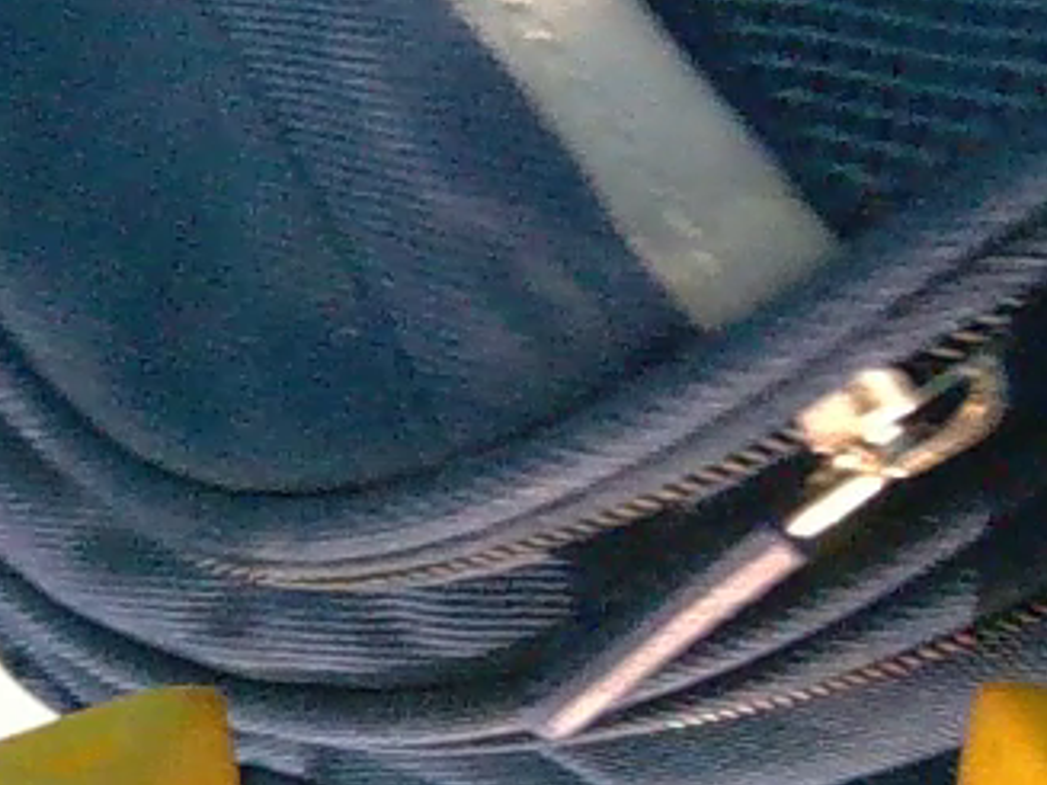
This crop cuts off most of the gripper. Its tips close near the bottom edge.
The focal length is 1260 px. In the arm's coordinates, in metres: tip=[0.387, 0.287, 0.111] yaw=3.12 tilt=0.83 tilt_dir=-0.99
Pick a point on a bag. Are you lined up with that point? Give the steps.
Bag: pixel (754, 264)
Where the gripper would land if lowered vertically: (732, 712)
Error right in the image ≈ 0.018 m
Error up in the image ≈ 0.033 m
Image right, in the arm's axes = (cos(yaw), sin(yaw)) = (cos(3.12), sin(3.12)) = (-1.000, 0.022)
Image up, in the arm's axes = (-sin(yaw), cos(yaw)) = (-0.022, -1.000)
Move = error right × image right + error up × image up = 0.018 × (-1.000, 0.022) + 0.033 × (-0.022, -1.000) = (-0.019, -0.033) m
New position = tip + move = (0.387, 0.287) + (-0.019, -0.033) = (0.368, 0.254) m
Length of the move = √((-0.019)² + (-0.033)²) = 0.038 m
Lined up (within 0.02 m)? 0.038 ≥ 0.02, so no
